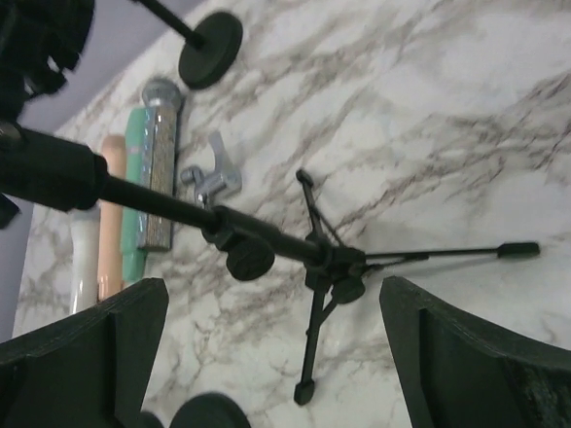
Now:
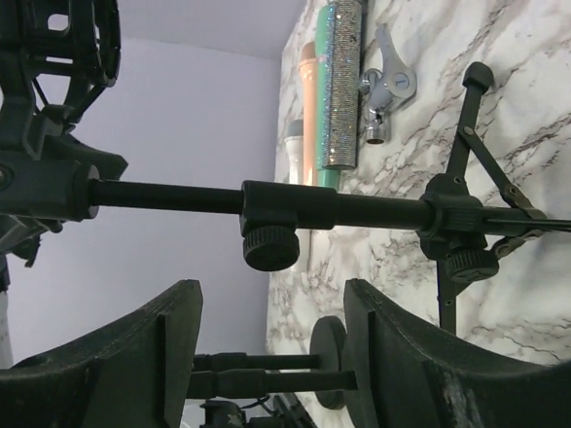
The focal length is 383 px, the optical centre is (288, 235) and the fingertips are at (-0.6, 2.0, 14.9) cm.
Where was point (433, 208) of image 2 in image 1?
[323, 249]
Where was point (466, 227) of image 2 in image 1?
[348, 260]
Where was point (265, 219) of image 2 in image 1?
[246, 234]
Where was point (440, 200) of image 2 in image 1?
[328, 243]
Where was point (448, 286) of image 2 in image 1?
[317, 317]
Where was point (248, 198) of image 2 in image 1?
[232, 217]
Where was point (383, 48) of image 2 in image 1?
[217, 148]
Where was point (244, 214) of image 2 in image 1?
[226, 228]
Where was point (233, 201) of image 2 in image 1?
[201, 217]
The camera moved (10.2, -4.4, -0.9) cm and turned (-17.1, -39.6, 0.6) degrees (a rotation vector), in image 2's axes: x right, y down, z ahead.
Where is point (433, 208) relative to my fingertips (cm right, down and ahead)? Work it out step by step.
In image 1: (323, 249)
Lens distortion: small
Without the rotation = (323, 249) rotated by (17.1, 39.6, -0.6) degrees = (681, 105)
Disparity in x = 681 − 433 = 248 px
Pixels from centre = 681 − 288 = 393 px
Depth = (focal length × move right − pixels from centre × move ahead) / disparity = (383 × 10.2 − 393 × (-0.9)) / 248 = (3906.6 − (-353.7)) / 248 = 4260.3 / 248 = 17.2 cm
Right of the camera = (x − centre x) × depth / focal length = (433 − 288) × 17.2 / 383 = 6.5 cm
Down from the camera = (y − centre y) × depth / focal length = (208 − 235) × 17.2 / 383 = -1.2 cm
From the fingertips = (right, down, depth) − fingertips = (6.5, -1.2, 17.2) − (-0.6, 2.0, 14.9) = (7.1, -3.2, 2.3) cm
Between the fingers? no
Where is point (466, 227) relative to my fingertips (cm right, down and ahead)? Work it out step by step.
In image 1: (348, 260)
Lens distortion: small
Without the rotation = (348, 260) rotated by (17.1, 39.6, -0.6) degrees = (733, 118)
Disparity in x = 733 − 466 = 267 px
Pixels from centre = 733 − 288 = 445 px
Depth = (focal length × move right − pixels from centre × move ahead) / disparity = (383 × 10.2 − 445 × (-0.9)) / 267 = (3906.6 − (-400.5)) / 267 = 4307.1 / 267 = 16.1 cm
Right of the camera = (x − centre x) × depth / focal length = (466 − 288) × 16.1 / 383 = 7.5 cm
Down from the camera = (y − centre y) × depth / focal length = (227 − 235) × 16.1 / 383 = -0.3 cm
From the fingertips = (right, down, depth) − fingertips = (7.5, -0.3, 16.1) − (-0.6, 2.0, 14.9) = (8.1, -2.3, 1.2) cm
Between the fingers? no
